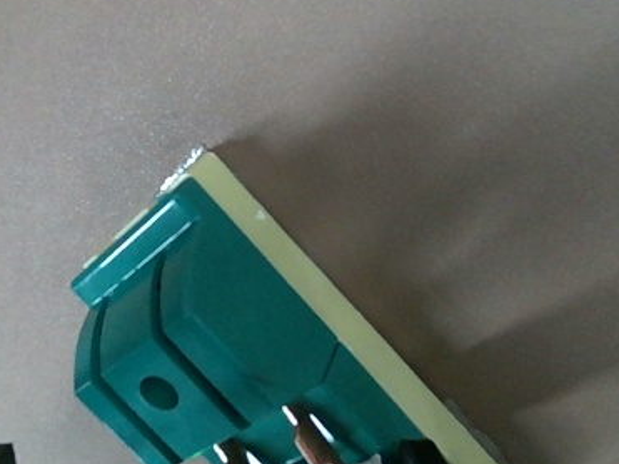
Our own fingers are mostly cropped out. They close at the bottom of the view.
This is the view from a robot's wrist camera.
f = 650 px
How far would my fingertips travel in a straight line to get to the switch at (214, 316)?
about 55 millimetres
